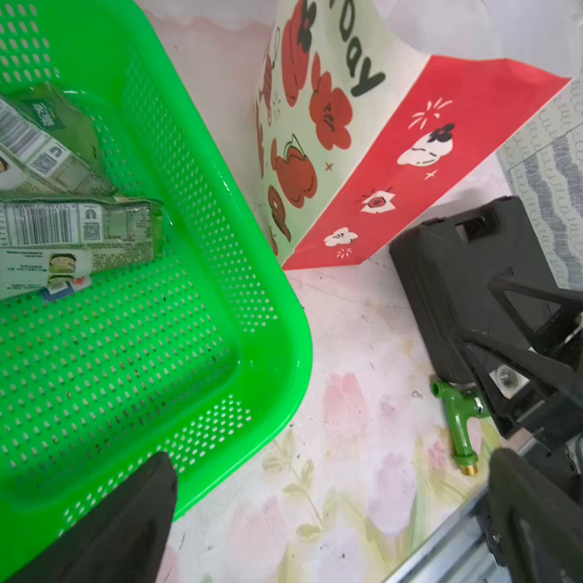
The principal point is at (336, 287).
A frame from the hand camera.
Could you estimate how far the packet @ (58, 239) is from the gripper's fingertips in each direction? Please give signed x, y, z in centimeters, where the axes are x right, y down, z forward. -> (-20.7, -8.2, 15.1)
